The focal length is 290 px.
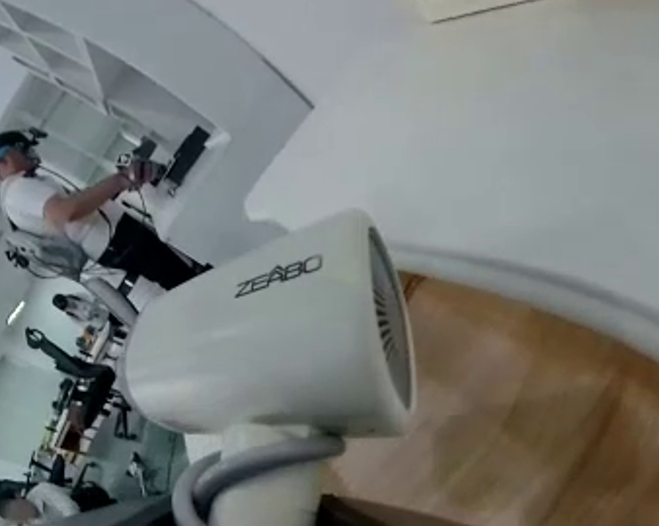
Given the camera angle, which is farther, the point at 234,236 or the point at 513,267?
the point at 234,236

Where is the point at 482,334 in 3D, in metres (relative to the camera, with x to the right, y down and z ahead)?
(0.129, 0.052, 0.238)

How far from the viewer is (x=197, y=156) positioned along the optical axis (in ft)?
3.687

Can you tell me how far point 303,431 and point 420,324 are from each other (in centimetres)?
22.4

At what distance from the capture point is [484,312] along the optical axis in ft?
0.815

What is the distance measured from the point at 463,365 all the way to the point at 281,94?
2.886 ft

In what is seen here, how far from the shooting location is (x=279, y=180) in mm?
352

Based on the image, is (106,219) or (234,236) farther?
(106,219)

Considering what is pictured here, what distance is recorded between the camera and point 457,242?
0.168 m

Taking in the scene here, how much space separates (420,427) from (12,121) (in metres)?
3.690

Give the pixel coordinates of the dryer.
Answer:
[270, 332]

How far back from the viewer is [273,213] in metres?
0.316

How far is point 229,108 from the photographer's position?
2.581 ft

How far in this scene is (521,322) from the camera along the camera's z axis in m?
0.225

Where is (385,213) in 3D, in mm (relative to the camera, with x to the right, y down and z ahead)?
(38, -34, 214)

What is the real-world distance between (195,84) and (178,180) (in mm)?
489

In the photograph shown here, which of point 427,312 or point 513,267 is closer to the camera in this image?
point 513,267

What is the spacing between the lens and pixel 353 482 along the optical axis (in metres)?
0.211
